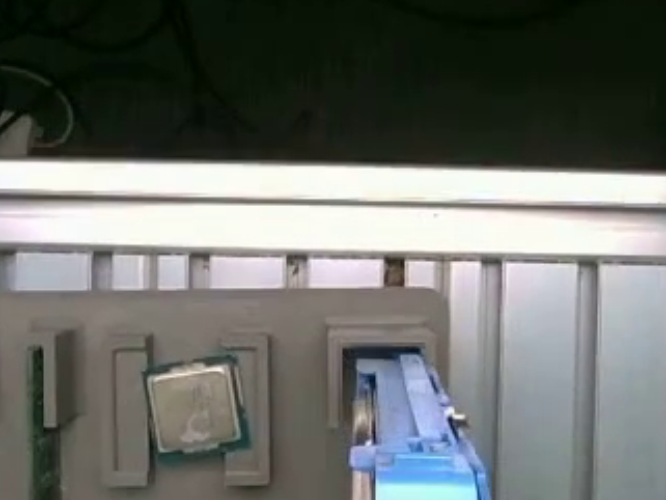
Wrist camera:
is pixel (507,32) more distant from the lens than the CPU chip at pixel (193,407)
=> Yep
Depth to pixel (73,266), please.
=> About 33.5 centimeters
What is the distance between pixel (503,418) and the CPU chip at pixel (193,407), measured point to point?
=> About 12.4 centimeters
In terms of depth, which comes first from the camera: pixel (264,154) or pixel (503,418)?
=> Pixel (503,418)
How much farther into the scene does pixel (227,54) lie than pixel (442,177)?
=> About 81.4 centimeters
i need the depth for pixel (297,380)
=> About 32.7 centimeters
